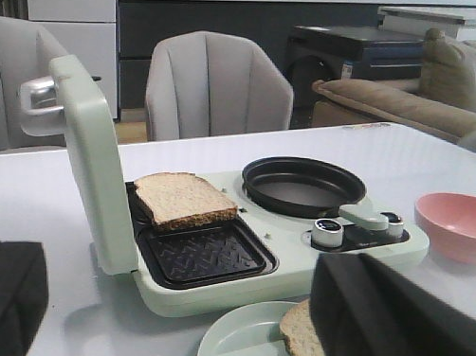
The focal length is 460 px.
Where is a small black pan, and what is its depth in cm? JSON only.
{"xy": [290, 186], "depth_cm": 67.0}
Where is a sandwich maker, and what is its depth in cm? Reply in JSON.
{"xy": [257, 257], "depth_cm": 49.2}
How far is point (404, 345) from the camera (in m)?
0.078
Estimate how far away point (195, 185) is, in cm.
61.6
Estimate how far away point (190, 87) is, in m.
1.466
